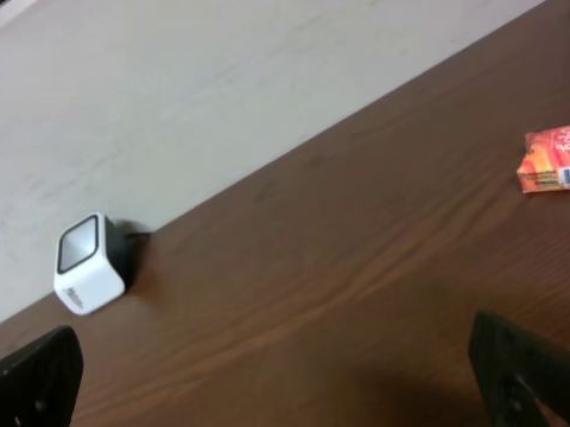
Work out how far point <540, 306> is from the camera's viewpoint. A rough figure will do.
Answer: 0.25 m
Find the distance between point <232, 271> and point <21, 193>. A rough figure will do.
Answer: 0.37 m
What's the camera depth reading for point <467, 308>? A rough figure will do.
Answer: 0.27 m
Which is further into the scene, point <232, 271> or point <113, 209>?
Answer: point <113, 209>
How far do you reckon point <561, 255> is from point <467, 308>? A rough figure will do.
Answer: 0.07 m
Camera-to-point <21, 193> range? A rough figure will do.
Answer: 0.56 m
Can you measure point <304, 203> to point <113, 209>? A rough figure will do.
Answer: 0.32 m
